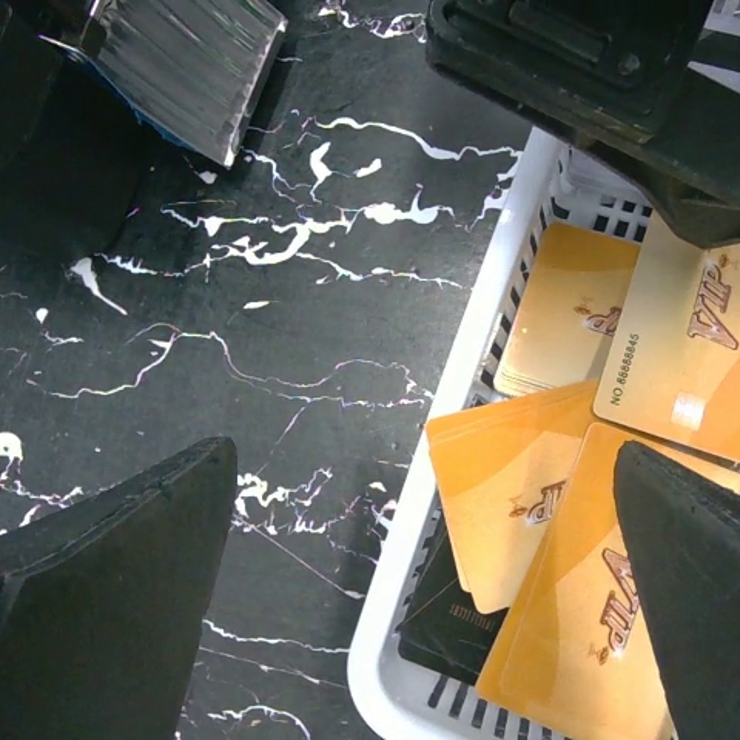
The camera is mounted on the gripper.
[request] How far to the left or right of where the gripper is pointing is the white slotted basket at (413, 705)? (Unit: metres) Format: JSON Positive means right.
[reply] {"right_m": -0.003}
